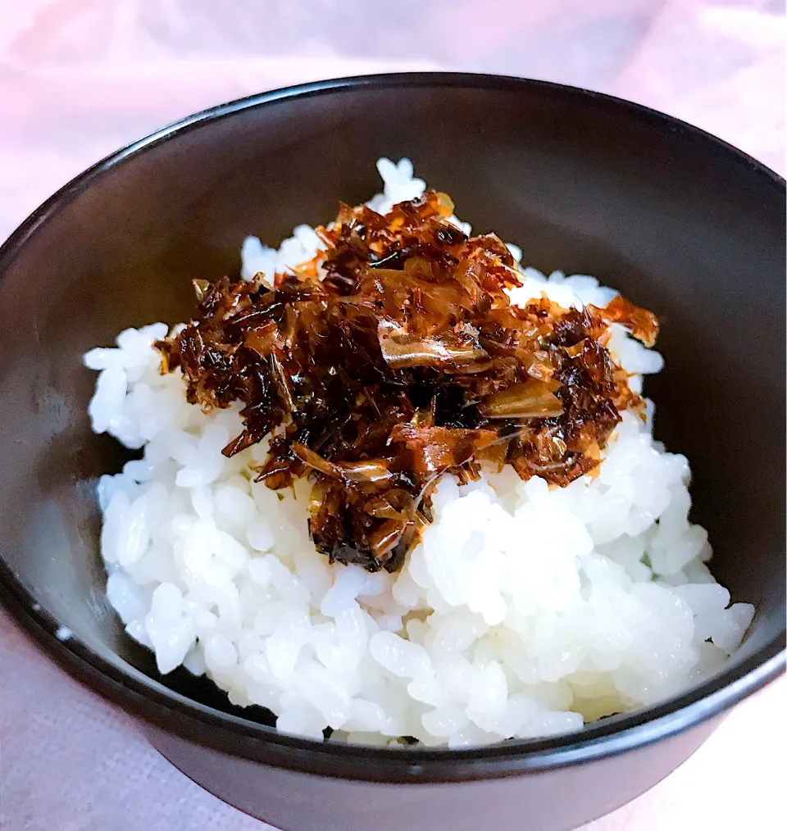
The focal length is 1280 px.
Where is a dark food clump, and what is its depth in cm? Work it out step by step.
Location: (402, 374)
Opposite edges: (166, 370), (626, 378)
Size in pixels = √((626 − 166)² + (378 − 370)²) = 460 px
True size ≈ 5.7 cm
Depth = focal length × true size ÷ size in pixels = 1280 × 5.7 ÷ 460 = 15.9 cm
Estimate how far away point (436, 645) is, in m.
0.152
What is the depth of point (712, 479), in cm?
17.3
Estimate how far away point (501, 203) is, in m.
0.193
